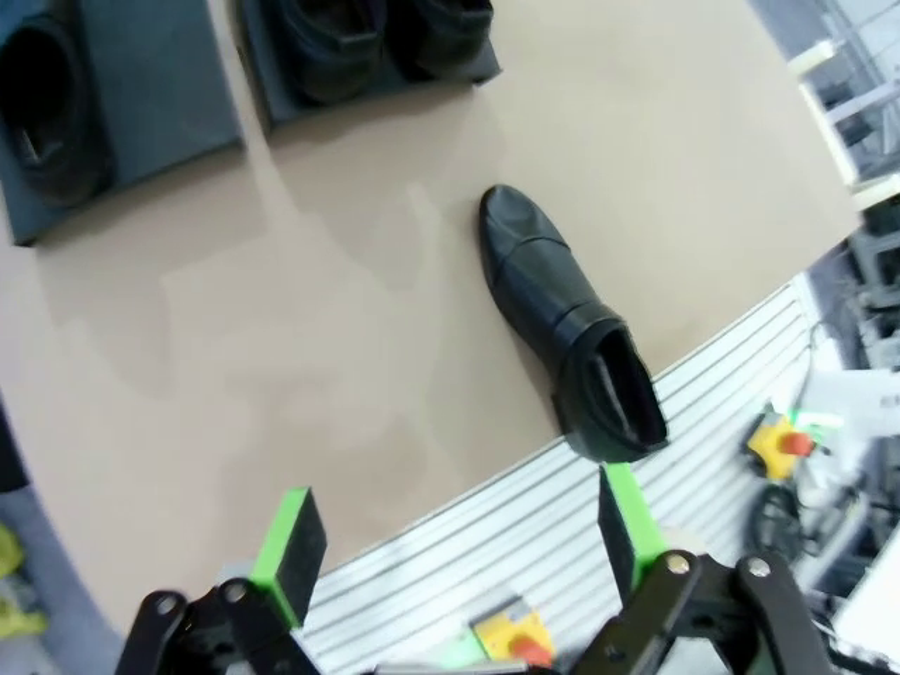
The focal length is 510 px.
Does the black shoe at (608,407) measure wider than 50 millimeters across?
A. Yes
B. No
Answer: A
